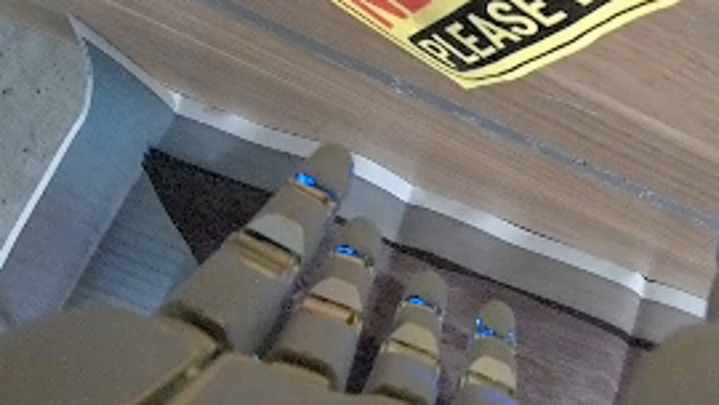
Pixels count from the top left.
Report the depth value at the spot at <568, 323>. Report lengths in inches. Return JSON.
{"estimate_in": 19.5}

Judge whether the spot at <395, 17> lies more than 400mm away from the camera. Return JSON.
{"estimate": false}

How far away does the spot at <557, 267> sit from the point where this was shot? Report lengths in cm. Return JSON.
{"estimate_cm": 51.6}

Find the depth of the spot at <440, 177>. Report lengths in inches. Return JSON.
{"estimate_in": 19.0}

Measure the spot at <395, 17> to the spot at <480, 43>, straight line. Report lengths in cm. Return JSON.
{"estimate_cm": 4.0}

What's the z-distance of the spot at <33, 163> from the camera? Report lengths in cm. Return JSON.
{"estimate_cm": 71.9}

